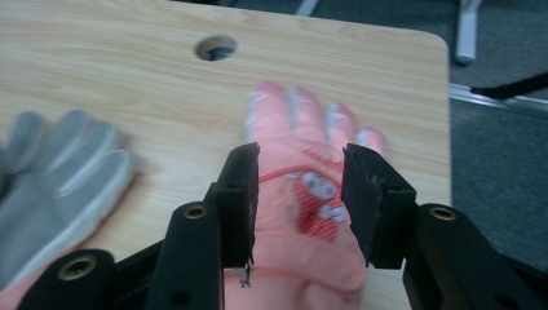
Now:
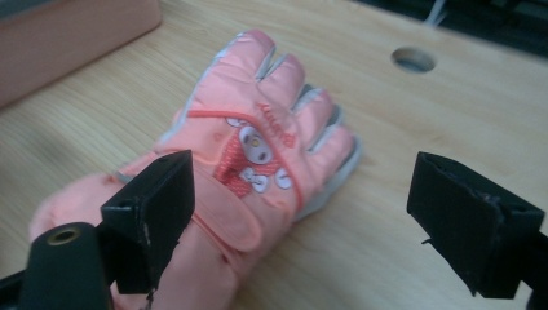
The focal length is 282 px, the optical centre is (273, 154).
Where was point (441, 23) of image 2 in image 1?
out of view
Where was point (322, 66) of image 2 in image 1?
[122, 78]
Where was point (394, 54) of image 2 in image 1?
[201, 46]
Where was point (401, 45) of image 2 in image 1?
[207, 35]
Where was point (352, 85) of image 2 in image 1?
[150, 91]
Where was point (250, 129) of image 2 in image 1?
moved
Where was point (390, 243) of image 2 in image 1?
hidden
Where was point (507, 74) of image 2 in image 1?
[303, 39]
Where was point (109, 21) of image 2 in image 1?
out of view
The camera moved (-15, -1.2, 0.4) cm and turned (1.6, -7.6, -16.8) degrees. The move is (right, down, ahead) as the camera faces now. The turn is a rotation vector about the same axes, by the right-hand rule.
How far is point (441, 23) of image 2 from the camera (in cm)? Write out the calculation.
In image 1: out of view, so can't triangulate
Depth ≈ 150.7 cm
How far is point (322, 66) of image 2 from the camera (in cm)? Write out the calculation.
In image 1: (122, 78)
Lens distortion: small
Corrected for the turn = (122, 78) rotated by (-1.6, 7.6, 16.8) degrees = (193, 57)
Disparity in x = 193 - 322 = -129 px
Pixels from centre = 193 - 273 = -80 px
Depth = (focal length × move right - pixels from centre × move ahead) / disparity = (282 × (-15) - (-80) × 0.4) / (-129) = (-4230 - (-32)) / (-129) = -4198 / (-129) = 32.5 cm
